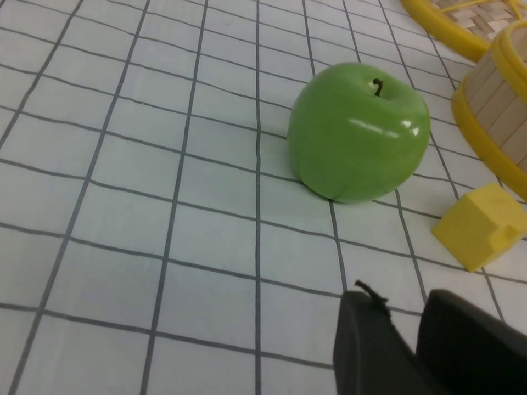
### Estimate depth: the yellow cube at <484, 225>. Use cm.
28.6 cm

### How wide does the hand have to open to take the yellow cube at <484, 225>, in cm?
4.8 cm

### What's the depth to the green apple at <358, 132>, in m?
0.263 m

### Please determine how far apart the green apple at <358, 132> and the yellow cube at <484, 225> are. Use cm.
9.6 cm

